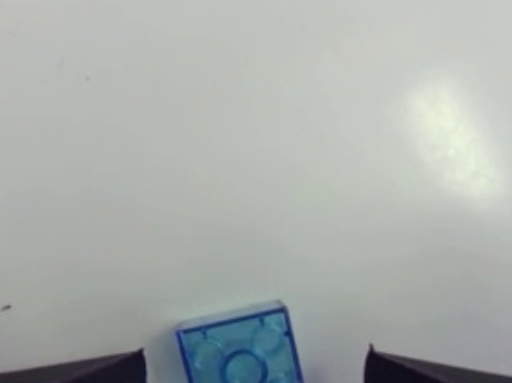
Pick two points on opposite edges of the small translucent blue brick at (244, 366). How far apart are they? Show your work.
Actual size ≈ 3.1 cm
Edge pixels: (188, 380), (297, 354)
Size in the image = √((297 - 188)² + (380 - 354)²) = 112 px
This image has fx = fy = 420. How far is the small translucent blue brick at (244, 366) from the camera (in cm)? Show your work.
Depth = focal length · actual size / size in the image = 420 · 3.1 / 112 = 11.6 cm
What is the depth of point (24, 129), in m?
0.127
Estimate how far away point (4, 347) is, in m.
0.126
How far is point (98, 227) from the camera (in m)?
0.128
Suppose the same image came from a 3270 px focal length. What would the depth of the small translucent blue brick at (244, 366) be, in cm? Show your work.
Depth = focal length · actual size / size in the image = 3270 · 3.1 / 112 = 90.5 cm
